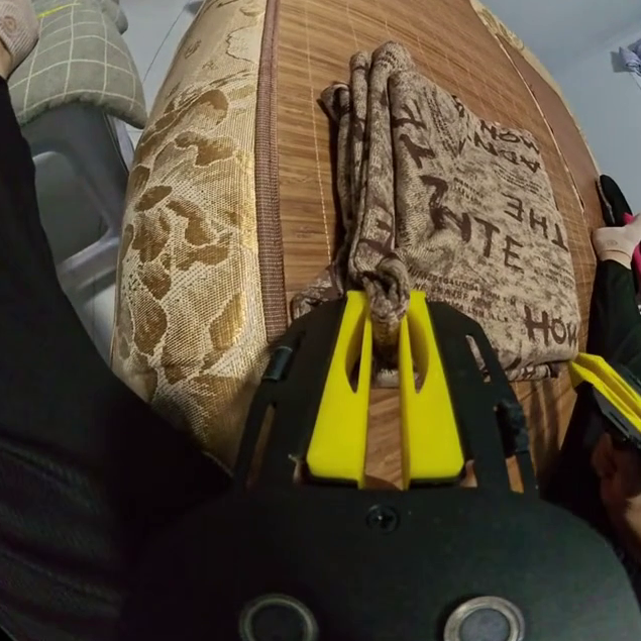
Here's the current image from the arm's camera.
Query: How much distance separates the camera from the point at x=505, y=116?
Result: 47.3 cm
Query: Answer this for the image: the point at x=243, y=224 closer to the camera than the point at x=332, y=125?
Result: yes
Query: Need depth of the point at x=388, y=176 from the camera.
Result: 19.6 cm
